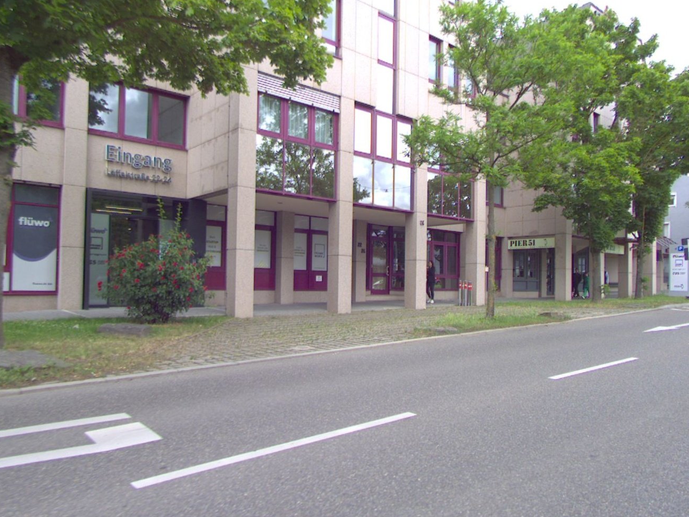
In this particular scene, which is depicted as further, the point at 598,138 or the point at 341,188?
the point at 598,138

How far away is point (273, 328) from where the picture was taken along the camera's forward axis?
473 inches

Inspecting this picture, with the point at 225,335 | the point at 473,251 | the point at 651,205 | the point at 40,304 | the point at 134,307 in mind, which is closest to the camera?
the point at 225,335

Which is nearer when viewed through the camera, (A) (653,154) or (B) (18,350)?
(B) (18,350)

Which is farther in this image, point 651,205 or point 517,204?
point 517,204

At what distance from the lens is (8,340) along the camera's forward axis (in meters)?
8.13

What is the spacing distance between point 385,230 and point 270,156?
11.9 metres

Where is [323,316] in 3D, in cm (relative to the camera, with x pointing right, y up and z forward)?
(-63, -163, 1544)

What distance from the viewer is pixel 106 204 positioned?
16.0 meters

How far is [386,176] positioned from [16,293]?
1197 centimetres

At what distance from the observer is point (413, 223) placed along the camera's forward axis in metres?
19.4

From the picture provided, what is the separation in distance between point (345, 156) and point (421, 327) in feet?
22.5

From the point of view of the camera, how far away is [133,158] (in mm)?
15516

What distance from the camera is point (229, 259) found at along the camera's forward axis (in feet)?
47.3

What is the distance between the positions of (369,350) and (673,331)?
8596 mm

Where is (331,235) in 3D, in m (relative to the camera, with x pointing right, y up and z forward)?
(-0.45, 0.73, 17.01)

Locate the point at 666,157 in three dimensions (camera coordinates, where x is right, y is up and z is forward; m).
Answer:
(14.09, 4.26, 24.27)

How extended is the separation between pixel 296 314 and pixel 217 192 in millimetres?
4321

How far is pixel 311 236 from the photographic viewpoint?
20.5 meters

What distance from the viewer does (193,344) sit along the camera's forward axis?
30.8ft

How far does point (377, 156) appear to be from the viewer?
59.3ft

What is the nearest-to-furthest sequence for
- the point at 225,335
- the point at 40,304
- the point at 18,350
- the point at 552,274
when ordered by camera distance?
the point at 18,350, the point at 225,335, the point at 40,304, the point at 552,274

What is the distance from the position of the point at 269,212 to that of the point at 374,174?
4.15 meters
